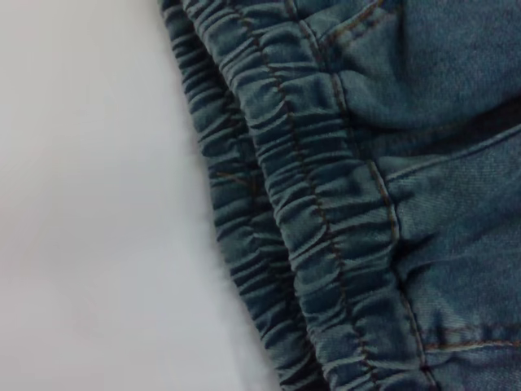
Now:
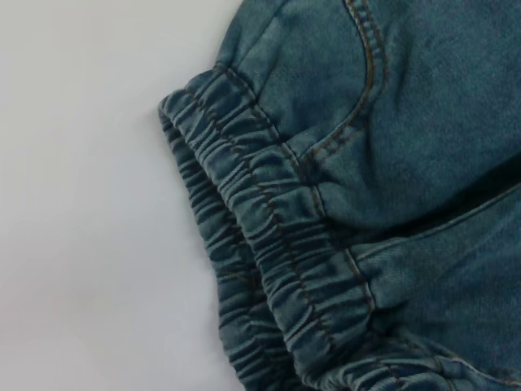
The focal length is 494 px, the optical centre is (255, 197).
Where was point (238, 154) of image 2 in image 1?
[246, 28]
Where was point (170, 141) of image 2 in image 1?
[164, 9]
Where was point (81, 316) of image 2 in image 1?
[47, 212]
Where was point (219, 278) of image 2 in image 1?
[213, 180]
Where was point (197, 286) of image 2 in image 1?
[187, 185]
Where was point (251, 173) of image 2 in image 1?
[260, 51]
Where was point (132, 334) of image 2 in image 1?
[107, 235]
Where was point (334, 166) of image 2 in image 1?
[360, 52]
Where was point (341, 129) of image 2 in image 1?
[370, 11]
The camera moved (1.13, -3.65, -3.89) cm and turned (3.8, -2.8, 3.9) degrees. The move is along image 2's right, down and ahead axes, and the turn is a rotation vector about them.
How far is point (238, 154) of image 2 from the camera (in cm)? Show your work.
Match in image 1: (246, 28)
Lens distortion: small
Corrected for the turn = (246, 28) rotated by (-3.8, 2.8, -3.9) degrees = (260, 64)
Disparity in y = 64 - 154 = -90 px
Pixels from centre = 64 - 197 = -133 px
Depth = (focal length * move down - pixels from centre * move ahead) / disparity = (494 * (-3.65) - (-133) * (-3.89)) / (-90) = (-1803.1 - 517.37) / (-90) = -2320.47 / (-90) = 25.8 cm
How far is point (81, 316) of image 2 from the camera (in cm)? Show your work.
Match in image 1: (47, 212)
Lens distortion: small
Corrected for the turn = (47, 212) rotated by (-3.8, 2.8, -3.9) degrees = (76, 257)
Disparity in y = 257 - 316 = -59 px
Pixels from centre = 257 - 197 = 60 px
Depth = (focal length * move down - pixels from centre * move ahead) / disparity = (494 * (-3.65) - 60 * (-3.89)) / (-59) = (-1803.1 - (-233.4)) / (-59) = -1569.7 / (-59) = 26.6 cm
